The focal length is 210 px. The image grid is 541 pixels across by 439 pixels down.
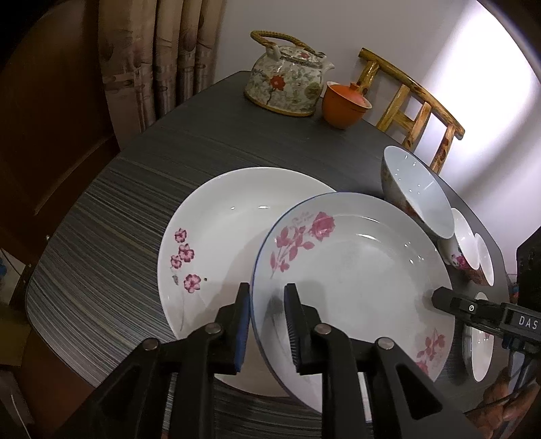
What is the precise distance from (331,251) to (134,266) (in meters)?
0.16

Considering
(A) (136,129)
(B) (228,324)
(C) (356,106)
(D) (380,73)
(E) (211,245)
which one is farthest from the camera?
(A) (136,129)

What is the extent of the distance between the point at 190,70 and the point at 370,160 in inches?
26.23

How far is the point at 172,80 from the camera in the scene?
0.50m

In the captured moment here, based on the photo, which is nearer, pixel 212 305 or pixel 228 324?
pixel 228 324

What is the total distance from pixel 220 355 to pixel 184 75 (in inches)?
31.51

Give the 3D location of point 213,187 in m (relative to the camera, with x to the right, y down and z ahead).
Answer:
(-0.041, -0.035, 0.154)

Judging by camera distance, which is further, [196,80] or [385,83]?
[196,80]

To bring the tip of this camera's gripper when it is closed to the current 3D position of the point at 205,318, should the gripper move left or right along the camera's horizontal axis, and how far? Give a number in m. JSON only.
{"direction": "left", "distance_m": 0.040}

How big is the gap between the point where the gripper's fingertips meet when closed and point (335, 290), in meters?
0.05

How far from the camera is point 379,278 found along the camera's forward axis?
151mm

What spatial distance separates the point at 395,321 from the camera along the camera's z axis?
0.435 feet

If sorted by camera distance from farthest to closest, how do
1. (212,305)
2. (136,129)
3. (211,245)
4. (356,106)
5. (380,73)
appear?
(136,129) > (380,73) > (356,106) > (211,245) > (212,305)

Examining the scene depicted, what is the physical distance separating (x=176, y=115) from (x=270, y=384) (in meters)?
0.32

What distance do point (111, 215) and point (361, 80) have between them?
2.039ft

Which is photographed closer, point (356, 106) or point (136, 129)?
point (356, 106)

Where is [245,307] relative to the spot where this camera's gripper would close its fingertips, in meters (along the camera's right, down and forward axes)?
(-0.010, 0.001, -0.037)

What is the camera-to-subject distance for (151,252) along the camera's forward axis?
0.497 ft

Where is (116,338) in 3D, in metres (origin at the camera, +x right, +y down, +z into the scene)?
(-0.114, 0.081, 0.110)

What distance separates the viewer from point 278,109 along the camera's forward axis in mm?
291

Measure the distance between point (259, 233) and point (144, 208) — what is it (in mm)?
110

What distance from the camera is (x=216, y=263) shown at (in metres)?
0.15

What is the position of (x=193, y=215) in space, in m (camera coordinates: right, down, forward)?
(-0.053, -0.012, 0.145)

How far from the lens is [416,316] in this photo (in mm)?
130

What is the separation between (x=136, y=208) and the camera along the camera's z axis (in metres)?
0.16

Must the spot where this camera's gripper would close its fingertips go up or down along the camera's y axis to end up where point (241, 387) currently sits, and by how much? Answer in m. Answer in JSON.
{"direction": "down", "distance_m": 0.055}

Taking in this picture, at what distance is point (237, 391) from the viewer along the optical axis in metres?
0.12
